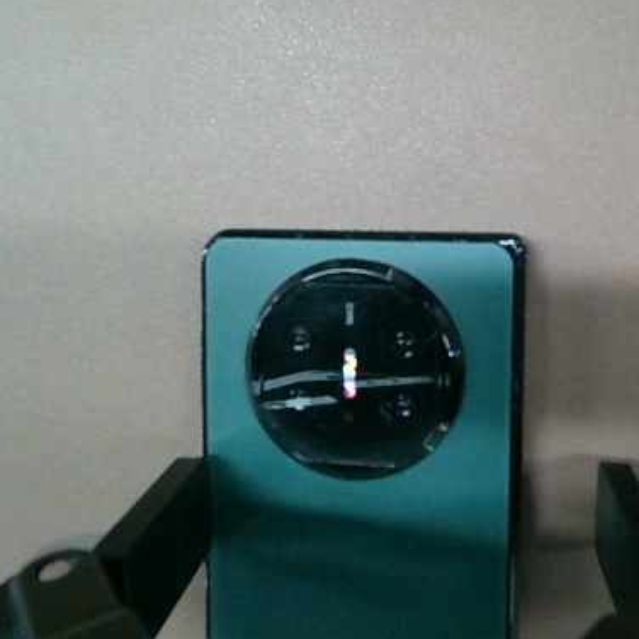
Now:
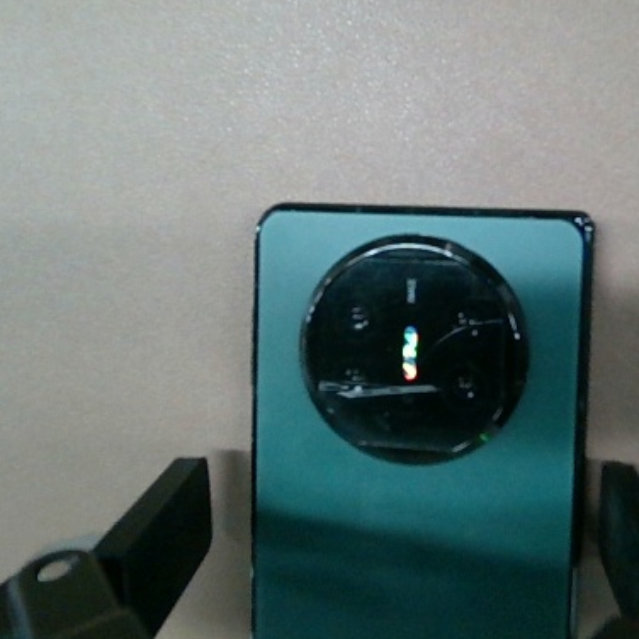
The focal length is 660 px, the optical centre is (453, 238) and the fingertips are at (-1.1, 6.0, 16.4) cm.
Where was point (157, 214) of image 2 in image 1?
[110, 240]
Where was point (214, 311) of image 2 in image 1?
[168, 333]
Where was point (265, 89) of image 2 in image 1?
[212, 117]
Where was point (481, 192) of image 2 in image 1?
[420, 215]
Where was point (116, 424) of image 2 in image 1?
[80, 436]
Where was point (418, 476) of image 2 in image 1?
[361, 490]
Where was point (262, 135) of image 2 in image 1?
[209, 162]
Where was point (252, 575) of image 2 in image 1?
[207, 578]
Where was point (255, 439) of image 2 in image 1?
[206, 456]
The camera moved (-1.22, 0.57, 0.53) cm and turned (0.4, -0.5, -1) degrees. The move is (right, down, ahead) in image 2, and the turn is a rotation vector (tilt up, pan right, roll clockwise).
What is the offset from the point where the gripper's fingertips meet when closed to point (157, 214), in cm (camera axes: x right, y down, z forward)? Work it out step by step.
Match in image 1: (110, 240)
Lens distortion: small
Without the rotation = (110, 240) rotated by (-0.4, 0.5, 1) degrees = (117, 239)
Shift in x = 117 - 157 = -40 px
Pixels from centre = 117 - 453 = -336 px
Depth = (focal length * move right - pixels from centre * move ahead) / shift = (660 * (-1.22) - (-336) * 0.53) / (-40) = (-805.2 - (-178.08)) / (-40) = -627.12 / (-40) = 15.7 cm
Right of the camera = (x - centre x) * depth / focal length = (157 - 453) * 15.7 / 660 = -7.0 cm
Down from the camera = (y - centre y) * depth / focal length = (214 - 238) * 15.7 / 660 = -0.6 cm
From the fingertips = (right, down, depth) - fingertips = (-7.0, -0.6, 15.7) - (-1.1, 6.0, 16.4) = (-5.9, -6.6, -0.7) cm
Between the fingers? no
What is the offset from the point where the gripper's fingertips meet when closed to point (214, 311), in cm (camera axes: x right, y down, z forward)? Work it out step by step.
Match in image 1: (168, 333)
Lens distortion: small
Without the rotation = (168, 333) rotated by (-0.4, 0.5, 1) degrees = (173, 332)
Shift in x = 173 - 214 = -41 px
Pixels from centre = 173 - 453 = -280 px
Depth = (focal length * move right - pixels from centre * move ahead) / shift = (660 * (-1.22) - (-280) * 0.53) / (-41) = (-805.2 - (-148.4)) / (-41) = -656.8 / (-41) = 16.0 cm
Right of the camera = (x - centre x) * depth / focal length = (214 - 453) * 16.0 / 660 = -5.8 cm
Down from the camera = (y - centre y) * depth / focal length = (311 - 238) * 16.0 / 660 = 1.8 cm
From the fingertips = (right, down, depth) - fingertips = (-5.8, 1.8, 16.0) - (-1.1, 6.0, 16.4) = (-4.7, -4.2, -0.4) cm
Between the fingers? no
